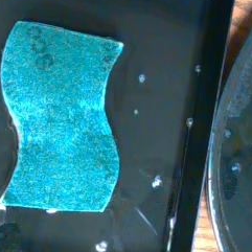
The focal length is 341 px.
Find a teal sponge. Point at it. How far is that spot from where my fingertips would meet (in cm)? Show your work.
Where the fingertips would meet: pixel (156, 243), depth ~ 9.5 cm
Teal sponge: pixel (61, 117), depth ~ 23.7 cm
Forward = object depth - fingertip depth = 23.7 - 9.5 = 14.2 cm
Right of the fingertips ~ -6.8 cm
Down from the fingertips ~ -3.7 cm
Distance = sqrt(forward**2 + right**2 + down**2) = sqrt(14.2**2 + (-6.8)**2 + (-3.7)**2) = 16.2 cm
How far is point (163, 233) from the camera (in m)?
0.27
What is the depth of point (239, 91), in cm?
26.5
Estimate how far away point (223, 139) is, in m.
0.27
